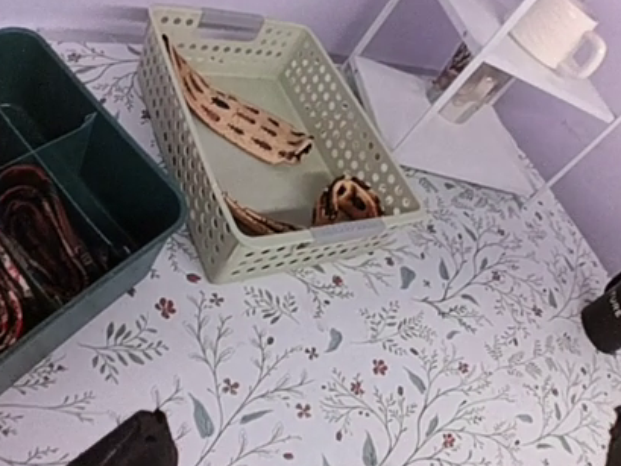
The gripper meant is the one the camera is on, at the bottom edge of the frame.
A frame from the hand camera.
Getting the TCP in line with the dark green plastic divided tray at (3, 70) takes 0.322 metres left and 0.024 metres up.
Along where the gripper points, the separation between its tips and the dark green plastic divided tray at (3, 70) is 0.290 metres.
